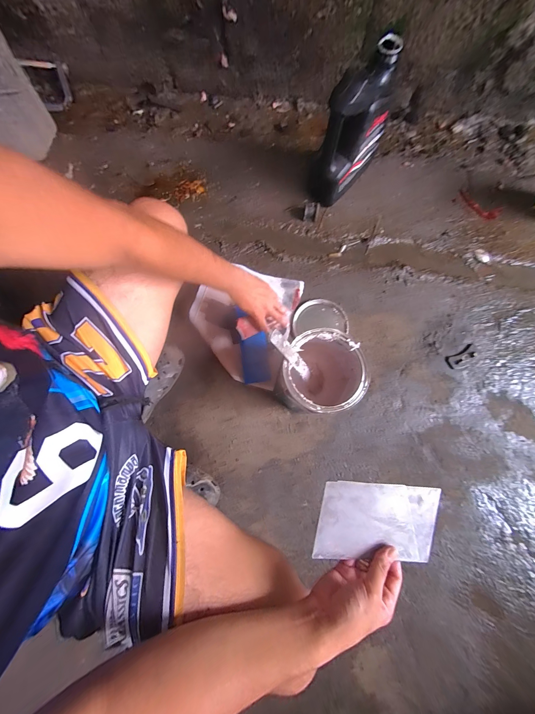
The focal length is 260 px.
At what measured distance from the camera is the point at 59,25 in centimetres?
77.4

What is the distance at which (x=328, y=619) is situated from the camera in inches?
11.82

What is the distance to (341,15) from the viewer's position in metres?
0.664

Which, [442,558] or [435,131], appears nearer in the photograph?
[442,558]

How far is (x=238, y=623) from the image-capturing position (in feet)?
0.981

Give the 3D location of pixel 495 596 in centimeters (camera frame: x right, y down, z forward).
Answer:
(51.3, 53.8, 58.1)

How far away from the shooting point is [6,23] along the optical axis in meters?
0.785

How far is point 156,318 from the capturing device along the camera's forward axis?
466 millimetres

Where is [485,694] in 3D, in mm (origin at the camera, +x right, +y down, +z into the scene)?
(452, 696, 534)

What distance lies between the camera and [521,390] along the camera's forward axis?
663 millimetres

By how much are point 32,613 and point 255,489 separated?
0.475 metres

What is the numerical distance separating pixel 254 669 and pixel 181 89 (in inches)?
55.47

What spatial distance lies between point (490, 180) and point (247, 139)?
758 millimetres

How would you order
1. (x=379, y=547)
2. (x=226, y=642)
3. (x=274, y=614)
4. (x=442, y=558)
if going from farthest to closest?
(x=442, y=558), (x=379, y=547), (x=274, y=614), (x=226, y=642)

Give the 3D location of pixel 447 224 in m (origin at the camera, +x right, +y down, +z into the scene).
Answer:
(0.521, -0.383, 0.748)

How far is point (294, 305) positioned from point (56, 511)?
621mm

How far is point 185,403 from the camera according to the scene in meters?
0.679

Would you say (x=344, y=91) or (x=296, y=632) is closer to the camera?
(x=296, y=632)

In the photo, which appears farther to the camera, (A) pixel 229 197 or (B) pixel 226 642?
(A) pixel 229 197

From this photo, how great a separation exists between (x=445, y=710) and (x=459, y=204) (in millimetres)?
1206

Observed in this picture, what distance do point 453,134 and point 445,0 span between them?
30.1 centimetres

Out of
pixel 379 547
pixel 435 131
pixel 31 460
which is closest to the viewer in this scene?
pixel 31 460

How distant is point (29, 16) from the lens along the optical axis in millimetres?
764
